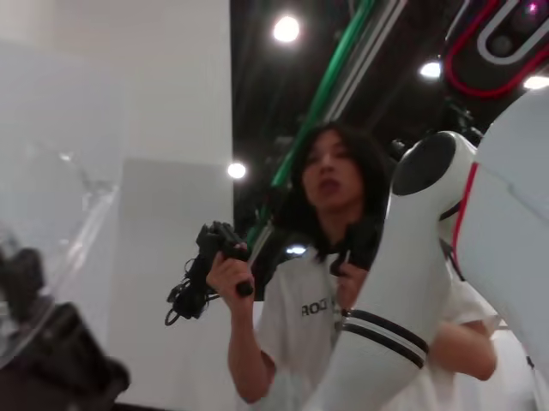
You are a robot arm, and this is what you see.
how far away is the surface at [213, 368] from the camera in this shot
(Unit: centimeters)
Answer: Approx. 166.8 centimeters
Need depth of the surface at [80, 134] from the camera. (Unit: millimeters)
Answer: Approx. 879 millimeters
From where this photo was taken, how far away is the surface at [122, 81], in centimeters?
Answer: Approx. 96.2 centimeters
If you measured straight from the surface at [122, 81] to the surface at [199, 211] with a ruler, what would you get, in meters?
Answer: Approx. 0.996 meters
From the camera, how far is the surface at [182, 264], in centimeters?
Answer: Approx. 182.2 centimeters
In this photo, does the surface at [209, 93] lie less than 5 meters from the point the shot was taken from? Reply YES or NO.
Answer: YES
